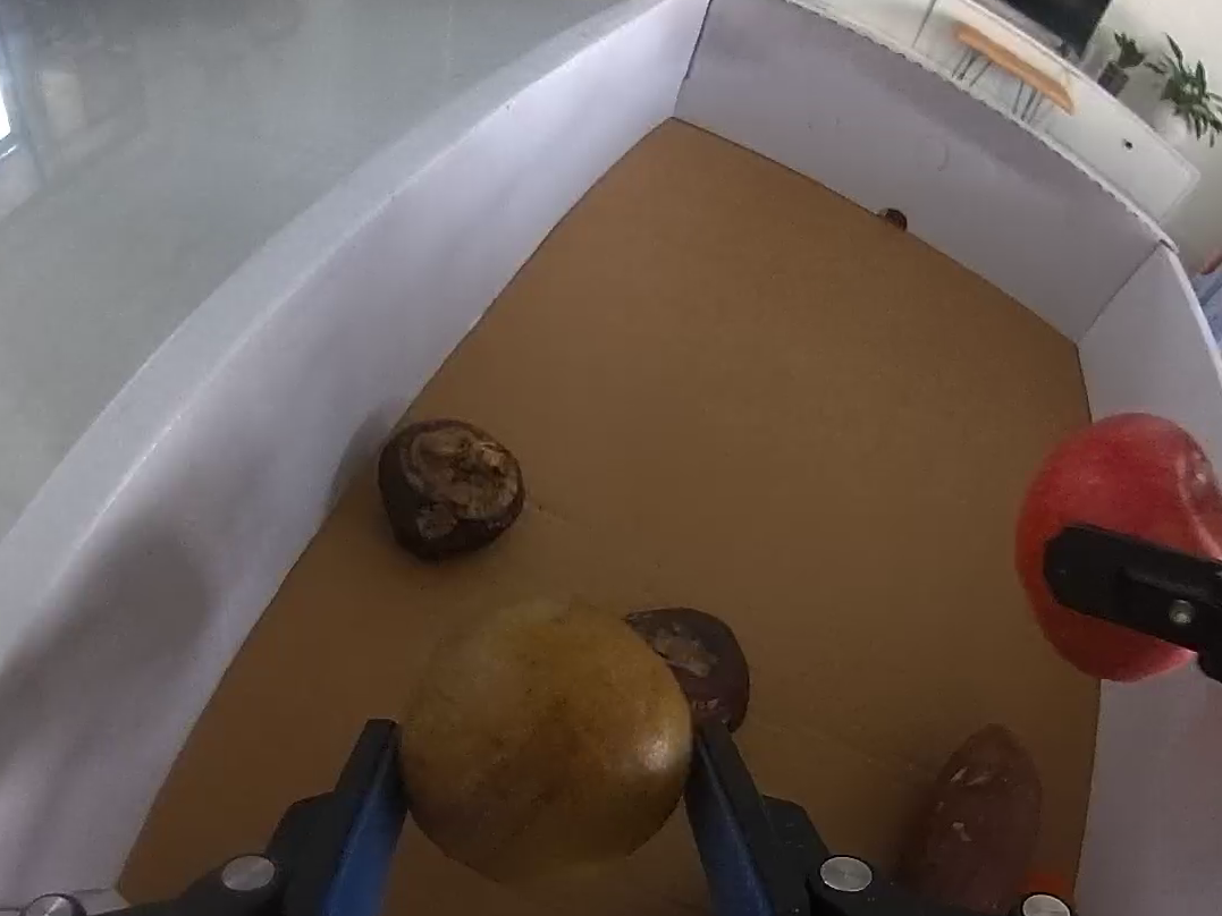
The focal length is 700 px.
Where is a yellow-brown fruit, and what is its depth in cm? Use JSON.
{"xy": [546, 739], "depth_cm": 9.5}
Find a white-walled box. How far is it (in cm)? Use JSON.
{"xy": [325, 286], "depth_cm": 13.1}
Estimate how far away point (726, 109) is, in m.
0.328
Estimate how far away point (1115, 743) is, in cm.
20.1
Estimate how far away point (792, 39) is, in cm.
27.6
